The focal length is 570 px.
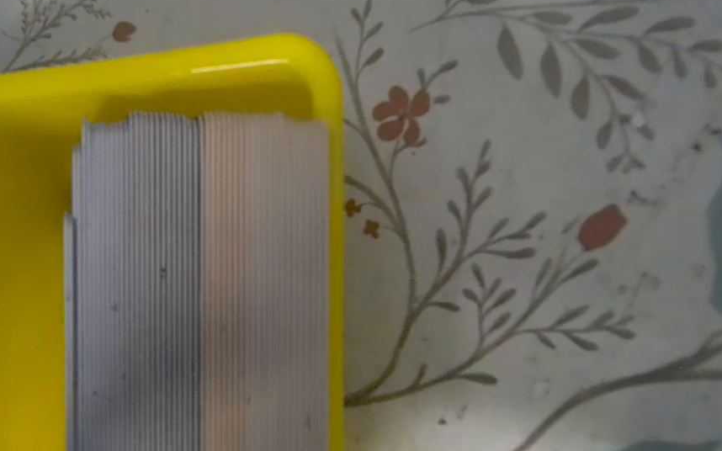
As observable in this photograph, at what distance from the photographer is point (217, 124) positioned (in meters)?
0.098

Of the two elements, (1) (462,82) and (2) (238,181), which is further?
(1) (462,82)

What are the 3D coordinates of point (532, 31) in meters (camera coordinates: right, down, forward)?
(0.035, -0.039, 0.134)

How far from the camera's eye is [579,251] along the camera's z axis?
0.131 m

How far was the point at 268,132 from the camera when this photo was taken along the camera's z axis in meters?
0.096

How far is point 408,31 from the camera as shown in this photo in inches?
5.44

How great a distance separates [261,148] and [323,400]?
1.62 inches

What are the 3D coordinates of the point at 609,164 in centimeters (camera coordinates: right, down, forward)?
(5.0, -1.2, 13.1)

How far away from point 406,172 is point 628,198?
4.5 centimetres

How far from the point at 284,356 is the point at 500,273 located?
5.9cm

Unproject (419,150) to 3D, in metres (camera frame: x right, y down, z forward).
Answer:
(0.012, -0.016, 0.137)

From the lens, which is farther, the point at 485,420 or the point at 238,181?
the point at 485,420

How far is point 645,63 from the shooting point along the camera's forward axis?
0.131 metres

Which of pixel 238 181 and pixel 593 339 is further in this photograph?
pixel 593 339

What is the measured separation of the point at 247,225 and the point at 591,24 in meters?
0.085

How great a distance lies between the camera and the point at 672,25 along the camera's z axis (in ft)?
0.427

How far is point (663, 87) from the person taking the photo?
130 millimetres

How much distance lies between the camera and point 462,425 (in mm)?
133

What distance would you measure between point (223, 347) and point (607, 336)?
0.082 metres

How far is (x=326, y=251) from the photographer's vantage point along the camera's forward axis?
0.308 feet
